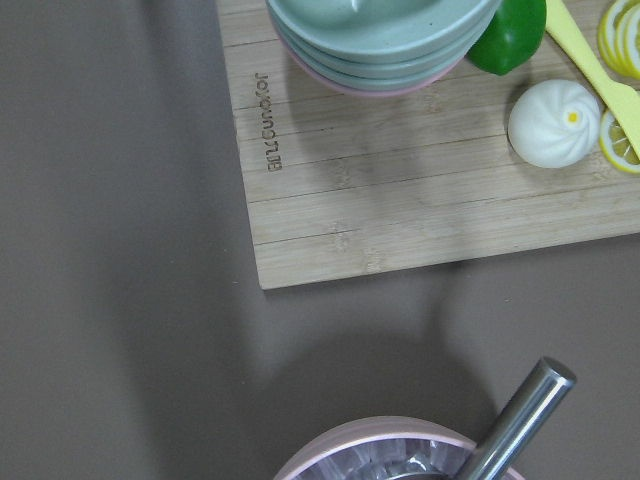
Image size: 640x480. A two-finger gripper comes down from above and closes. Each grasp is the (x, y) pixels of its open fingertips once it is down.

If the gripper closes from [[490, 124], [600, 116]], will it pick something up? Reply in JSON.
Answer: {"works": true}

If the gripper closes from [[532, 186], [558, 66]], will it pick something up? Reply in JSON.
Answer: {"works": true}

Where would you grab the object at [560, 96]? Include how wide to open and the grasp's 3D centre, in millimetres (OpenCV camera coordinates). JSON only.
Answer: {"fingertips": [[525, 74], [567, 181]], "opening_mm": 82, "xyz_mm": [159, -78, 327]}

